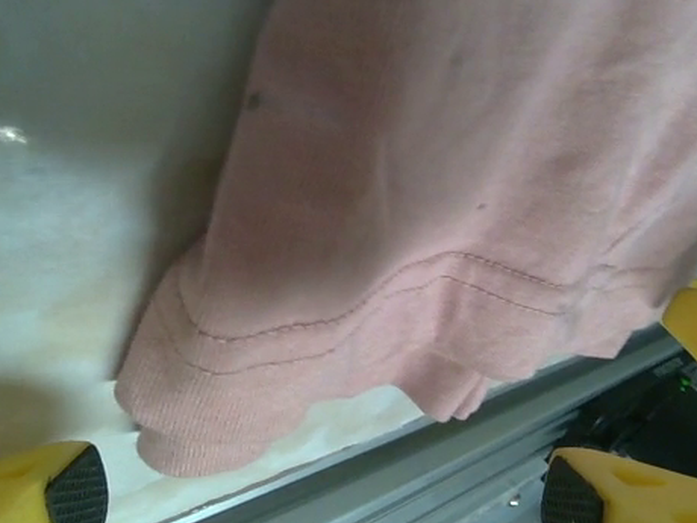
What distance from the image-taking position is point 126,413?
9.6 cm

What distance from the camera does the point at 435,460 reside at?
21.6cm

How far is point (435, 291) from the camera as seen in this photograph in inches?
5.22

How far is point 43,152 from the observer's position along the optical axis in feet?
0.215

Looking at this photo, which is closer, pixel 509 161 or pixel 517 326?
pixel 509 161

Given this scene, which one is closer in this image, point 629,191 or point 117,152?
point 117,152

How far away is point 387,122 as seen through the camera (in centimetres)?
7.7

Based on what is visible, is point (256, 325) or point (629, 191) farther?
point (629, 191)

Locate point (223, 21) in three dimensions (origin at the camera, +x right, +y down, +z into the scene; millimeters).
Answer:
(-15, -28, 70)

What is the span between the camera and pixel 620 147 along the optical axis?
11.5 centimetres

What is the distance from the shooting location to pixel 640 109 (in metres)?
0.112

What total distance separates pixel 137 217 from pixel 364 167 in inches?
1.23

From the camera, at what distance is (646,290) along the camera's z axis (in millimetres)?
209

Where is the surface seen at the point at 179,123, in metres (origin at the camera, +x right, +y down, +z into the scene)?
(-0.021, -0.017, 0.074)

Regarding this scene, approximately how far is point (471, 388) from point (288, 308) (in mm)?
81

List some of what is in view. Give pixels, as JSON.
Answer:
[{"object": "hem", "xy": [344, 334]}]

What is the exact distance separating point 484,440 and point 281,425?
0.151 meters
